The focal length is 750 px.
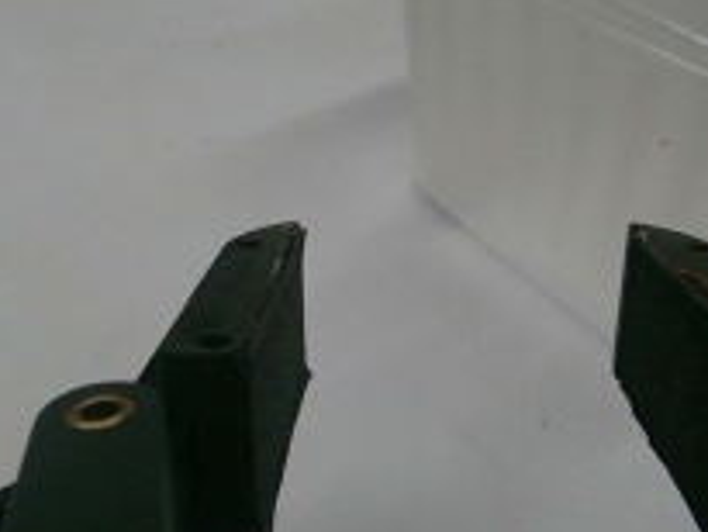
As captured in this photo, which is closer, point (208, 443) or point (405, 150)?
point (208, 443)

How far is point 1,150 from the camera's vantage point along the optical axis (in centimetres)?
26.3

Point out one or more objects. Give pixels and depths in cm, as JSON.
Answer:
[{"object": "ribbed tray wall", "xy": [626, 139], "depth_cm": 15.5}]

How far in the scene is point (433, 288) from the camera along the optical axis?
21.7cm

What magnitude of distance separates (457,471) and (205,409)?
0.112 meters

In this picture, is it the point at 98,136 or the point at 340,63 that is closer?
the point at 98,136

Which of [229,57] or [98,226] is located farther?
[229,57]

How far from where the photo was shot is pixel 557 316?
210mm

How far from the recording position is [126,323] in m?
0.208

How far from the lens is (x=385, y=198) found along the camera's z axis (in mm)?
245

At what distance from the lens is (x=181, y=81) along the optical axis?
0.296m

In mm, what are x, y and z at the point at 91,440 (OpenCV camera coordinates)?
(-22, 15, 66)

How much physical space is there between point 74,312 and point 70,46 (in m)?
0.152

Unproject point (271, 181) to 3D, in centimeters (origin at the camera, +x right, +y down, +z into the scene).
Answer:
(-2.7, -2.8, 25.2)

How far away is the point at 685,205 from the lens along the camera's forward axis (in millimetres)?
150

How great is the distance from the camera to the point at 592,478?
0.174 metres

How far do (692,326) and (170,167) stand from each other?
20.5cm
